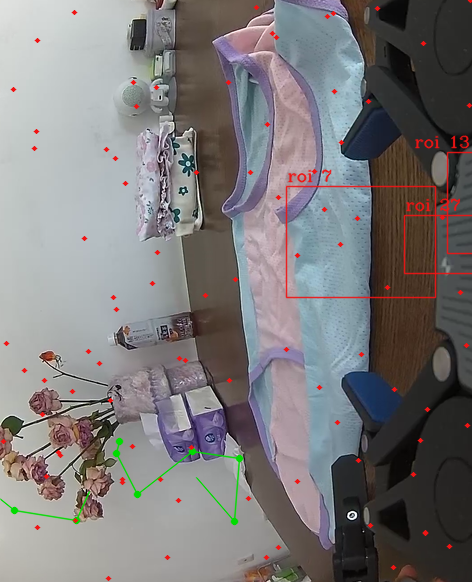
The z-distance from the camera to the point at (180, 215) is 52.1 centimeters.
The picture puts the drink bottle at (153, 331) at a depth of 75.4 centimeters.
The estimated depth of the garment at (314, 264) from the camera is 23.5 centimeters.
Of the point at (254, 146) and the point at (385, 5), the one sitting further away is the point at (254, 146).
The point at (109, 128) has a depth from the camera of 64.6 centimeters.
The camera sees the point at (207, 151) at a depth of 45.4 centimeters.
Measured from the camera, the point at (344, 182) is 17.5 centimeters away.
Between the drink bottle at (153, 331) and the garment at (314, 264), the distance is 58.6 centimeters.
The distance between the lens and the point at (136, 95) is 58.1 centimeters.
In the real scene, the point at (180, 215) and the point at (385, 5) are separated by 48.6 centimeters, point to point.
